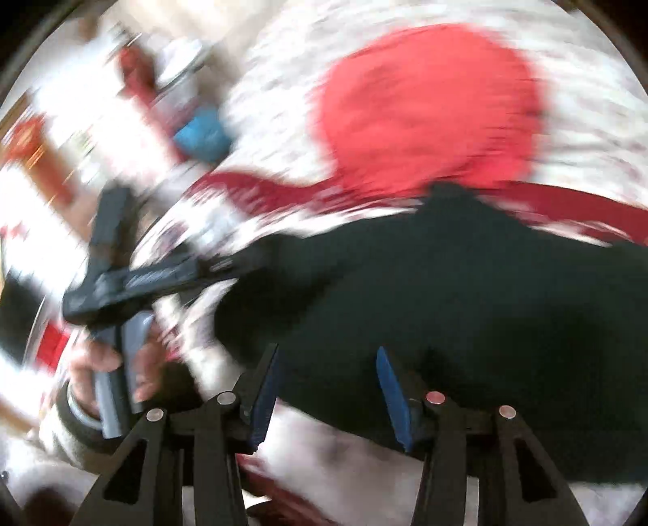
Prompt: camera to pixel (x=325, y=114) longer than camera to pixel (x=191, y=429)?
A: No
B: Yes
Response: B: Yes

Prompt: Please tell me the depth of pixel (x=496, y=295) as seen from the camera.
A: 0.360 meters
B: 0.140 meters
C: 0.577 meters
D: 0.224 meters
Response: B: 0.140 meters

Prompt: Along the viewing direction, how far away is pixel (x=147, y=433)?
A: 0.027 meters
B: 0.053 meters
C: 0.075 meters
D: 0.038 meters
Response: B: 0.053 meters

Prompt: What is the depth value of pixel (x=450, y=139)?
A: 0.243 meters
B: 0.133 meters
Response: A: 0.243 meters

